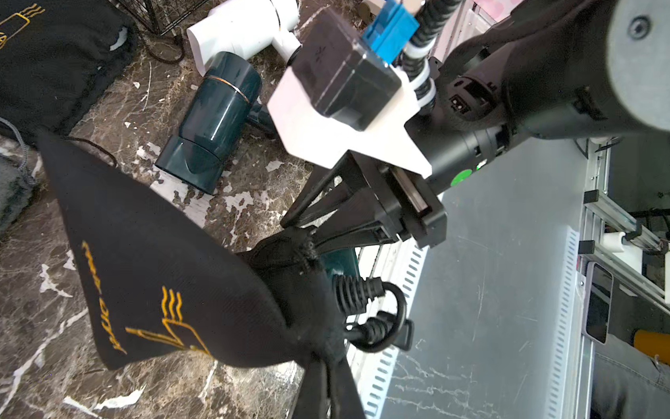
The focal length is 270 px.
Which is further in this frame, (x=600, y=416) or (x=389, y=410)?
(x=600, y=416)

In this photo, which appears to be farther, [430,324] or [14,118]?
[430,324]

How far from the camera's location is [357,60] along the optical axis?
0.087m

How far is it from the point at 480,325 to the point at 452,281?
0.300ft

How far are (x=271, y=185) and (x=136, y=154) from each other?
0.555 feet

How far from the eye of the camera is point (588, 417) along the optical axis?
0.549 metres

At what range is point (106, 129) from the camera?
315 millimetres

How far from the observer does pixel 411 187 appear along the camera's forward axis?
0.514ft

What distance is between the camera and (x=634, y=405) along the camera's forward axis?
623mm

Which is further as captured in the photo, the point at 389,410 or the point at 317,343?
the point at 389,410

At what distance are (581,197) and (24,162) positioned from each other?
99.3 cm

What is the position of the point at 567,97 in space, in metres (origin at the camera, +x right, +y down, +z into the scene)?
(0.091, -0.041, 0.107)

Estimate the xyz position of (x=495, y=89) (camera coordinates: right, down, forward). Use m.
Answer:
(0.092, -0.065, 0.156)

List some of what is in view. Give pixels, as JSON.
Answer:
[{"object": "dark teal hair dryer", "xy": [341, 259]}, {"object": "black pouch", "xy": [153, 259]}]

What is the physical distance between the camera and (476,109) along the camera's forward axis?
15.6 cm

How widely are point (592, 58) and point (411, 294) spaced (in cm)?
39.1

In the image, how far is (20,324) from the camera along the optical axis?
0.858ft

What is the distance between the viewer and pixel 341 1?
47.9 centimetres
